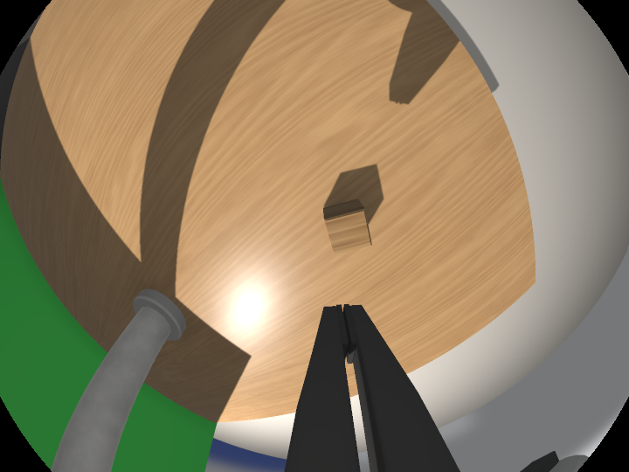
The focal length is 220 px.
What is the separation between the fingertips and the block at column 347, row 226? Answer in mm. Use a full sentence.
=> The gap from the gripper tips to the block at column 347, row 226 is around 84 mm.
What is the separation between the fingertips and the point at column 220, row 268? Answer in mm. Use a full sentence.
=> The gap from the gripper tips to the point at column 220, row 268 is around 172 mm.
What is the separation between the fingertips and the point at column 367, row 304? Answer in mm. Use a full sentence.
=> The gap from the gripper tips to the point at column 367, row 304 is around 159 mm.
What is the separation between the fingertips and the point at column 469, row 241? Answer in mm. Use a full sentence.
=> The gap from the gripper tips to the point at column 469, row 241 is around 202 mm.
